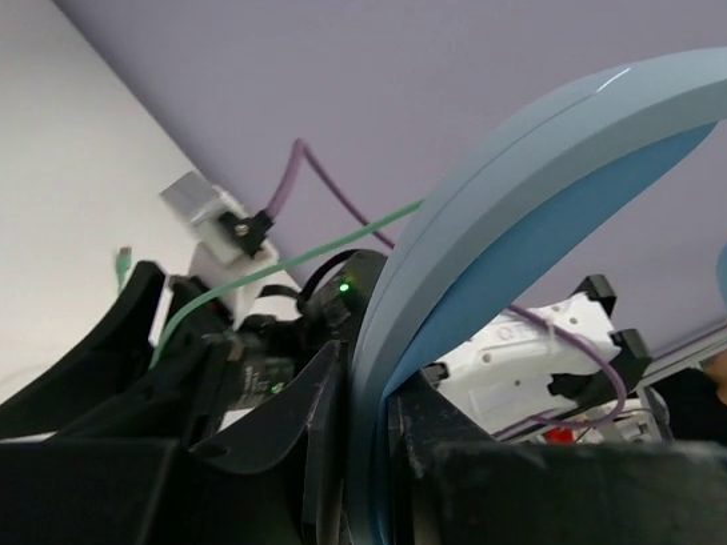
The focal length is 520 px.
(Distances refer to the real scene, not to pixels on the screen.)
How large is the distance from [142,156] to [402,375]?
29.12 inches

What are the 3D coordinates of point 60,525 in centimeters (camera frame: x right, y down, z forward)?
(-1.8, 1.5, 3.1)

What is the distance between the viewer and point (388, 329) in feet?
0.335

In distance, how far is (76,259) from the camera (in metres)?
0.562

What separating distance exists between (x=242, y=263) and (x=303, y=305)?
0.061 metres

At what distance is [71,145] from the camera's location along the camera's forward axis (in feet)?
2.126

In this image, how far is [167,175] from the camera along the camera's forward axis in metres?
0.773

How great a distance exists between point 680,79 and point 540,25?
690mm

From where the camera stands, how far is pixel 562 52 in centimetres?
69.4

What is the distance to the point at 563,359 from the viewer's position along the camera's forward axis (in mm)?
449

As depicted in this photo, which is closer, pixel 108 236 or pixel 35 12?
pixel 108 236

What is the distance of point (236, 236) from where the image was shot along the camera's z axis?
0.281 meters

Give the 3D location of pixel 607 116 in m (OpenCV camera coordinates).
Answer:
(0.042, -0.027, 0.088)

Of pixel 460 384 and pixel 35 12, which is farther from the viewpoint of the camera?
pixel 35 12

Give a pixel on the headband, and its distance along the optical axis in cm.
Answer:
(516, 167), 9.2 cm

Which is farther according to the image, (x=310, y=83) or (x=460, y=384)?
(x=310, y=83)

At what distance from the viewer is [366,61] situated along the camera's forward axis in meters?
0.751

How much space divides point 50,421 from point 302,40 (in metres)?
0.626
